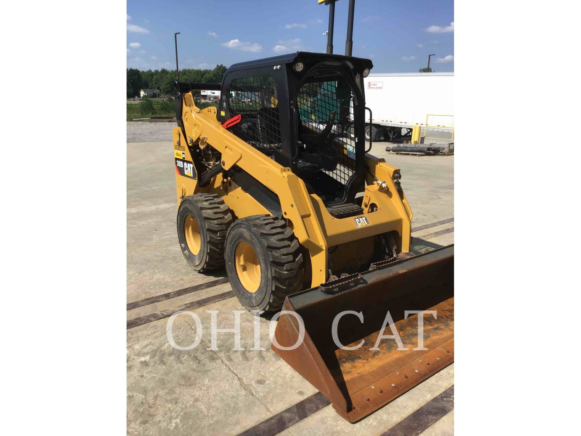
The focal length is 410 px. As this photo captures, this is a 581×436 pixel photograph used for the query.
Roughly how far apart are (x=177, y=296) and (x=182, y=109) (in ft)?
7.82

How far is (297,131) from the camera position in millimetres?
3900

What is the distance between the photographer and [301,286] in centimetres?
355

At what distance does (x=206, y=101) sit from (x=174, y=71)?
62981mm

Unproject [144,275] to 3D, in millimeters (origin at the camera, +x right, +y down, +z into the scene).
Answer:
(-1693, 669, 4785)

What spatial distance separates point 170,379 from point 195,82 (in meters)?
3.74

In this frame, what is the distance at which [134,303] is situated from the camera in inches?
163

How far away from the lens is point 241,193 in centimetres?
448

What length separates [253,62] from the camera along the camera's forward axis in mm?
4194

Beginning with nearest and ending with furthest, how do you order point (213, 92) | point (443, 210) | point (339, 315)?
point (339, 315)
point (213, 92)
point (443, 210)

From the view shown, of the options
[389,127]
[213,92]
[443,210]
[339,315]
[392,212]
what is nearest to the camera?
[339,315]

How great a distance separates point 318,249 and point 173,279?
2.04m

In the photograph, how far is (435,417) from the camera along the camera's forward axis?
2700mm

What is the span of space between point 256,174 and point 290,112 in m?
0.64

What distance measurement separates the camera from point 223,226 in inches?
177

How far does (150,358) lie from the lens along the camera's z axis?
327cm

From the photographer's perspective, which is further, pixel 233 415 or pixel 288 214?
pixel 288 214

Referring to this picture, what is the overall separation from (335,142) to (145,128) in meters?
23.8

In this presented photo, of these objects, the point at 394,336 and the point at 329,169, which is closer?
the point at 394,336

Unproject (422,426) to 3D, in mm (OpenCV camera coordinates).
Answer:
(837, 1320, 2618)

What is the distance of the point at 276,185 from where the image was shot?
3.66m

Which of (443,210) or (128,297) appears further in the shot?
(443,210)

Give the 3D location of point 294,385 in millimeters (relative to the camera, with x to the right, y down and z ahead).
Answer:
(26, 1195, 2960)
